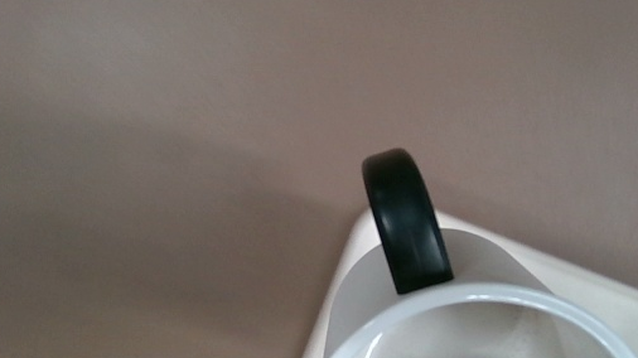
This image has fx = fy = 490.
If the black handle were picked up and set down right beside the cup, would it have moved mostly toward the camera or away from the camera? away from the camera
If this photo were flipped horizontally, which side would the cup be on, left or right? left
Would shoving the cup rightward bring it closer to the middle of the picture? no
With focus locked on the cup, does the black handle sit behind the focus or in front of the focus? in front of the focus
